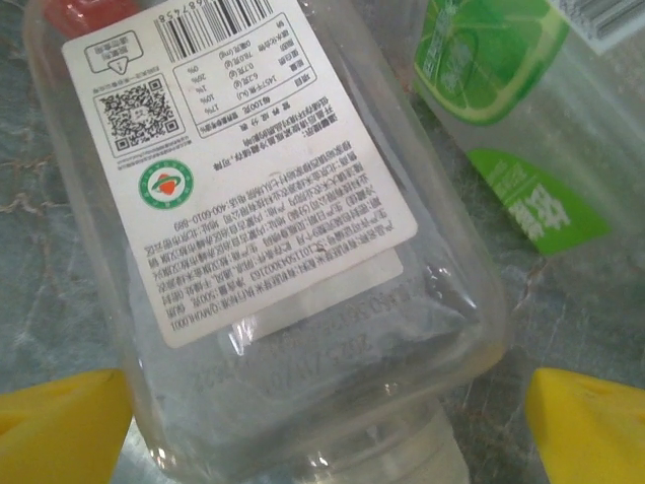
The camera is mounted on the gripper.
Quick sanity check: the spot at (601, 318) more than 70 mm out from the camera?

yes

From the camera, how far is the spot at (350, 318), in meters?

0.083 m

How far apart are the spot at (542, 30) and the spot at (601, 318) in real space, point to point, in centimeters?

9.0 cm

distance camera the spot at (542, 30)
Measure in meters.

0.084 m

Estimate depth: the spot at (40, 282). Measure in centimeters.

14.9 cm

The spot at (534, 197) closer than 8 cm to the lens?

no

